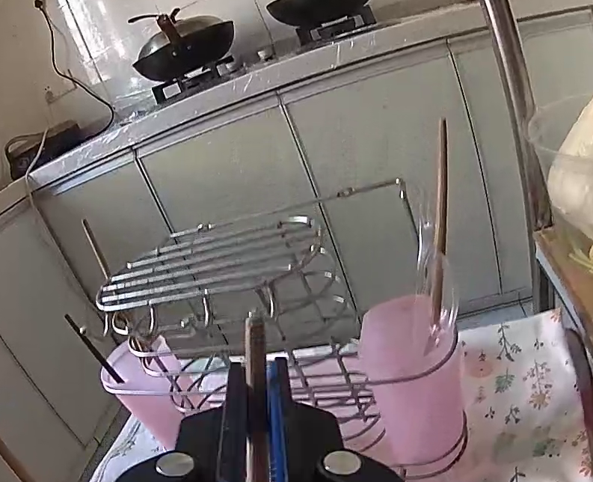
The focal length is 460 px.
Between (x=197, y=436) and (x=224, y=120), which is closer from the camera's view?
(x=197, y=436)

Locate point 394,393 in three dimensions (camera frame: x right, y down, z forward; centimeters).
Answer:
(5.9, 8.9, 25.7)

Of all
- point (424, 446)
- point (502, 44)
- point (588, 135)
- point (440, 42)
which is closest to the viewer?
point (424, 446)

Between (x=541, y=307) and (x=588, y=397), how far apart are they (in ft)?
1.022

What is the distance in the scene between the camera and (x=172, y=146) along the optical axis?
3.537 feet

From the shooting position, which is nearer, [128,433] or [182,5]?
[128,433]

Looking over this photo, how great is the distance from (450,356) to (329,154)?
83.8cm

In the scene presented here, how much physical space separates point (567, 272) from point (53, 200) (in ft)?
4.099

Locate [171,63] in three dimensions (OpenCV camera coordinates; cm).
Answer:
(-33.5, -49.3, 117.2)

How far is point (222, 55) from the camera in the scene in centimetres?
125.7

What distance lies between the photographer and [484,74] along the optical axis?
2.983 ft

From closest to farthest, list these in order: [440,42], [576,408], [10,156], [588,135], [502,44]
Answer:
[576,408] → [588,135] → [502,44] → [440,42] → [10,156]

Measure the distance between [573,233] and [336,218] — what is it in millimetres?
697

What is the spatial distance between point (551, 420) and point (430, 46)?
0.806 meters

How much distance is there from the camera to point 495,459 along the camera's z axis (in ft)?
1.063

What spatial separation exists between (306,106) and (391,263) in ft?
1.459

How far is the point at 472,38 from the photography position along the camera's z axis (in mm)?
878

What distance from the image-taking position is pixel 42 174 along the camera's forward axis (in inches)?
45.26

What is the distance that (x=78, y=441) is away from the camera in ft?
3.686

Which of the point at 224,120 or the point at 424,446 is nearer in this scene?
the point at 424,446

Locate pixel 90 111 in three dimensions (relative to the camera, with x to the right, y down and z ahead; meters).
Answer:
(-0.800, -0.520, 1.639)

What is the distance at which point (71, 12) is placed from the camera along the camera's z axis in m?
1.459

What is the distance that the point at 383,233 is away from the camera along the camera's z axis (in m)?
1.118
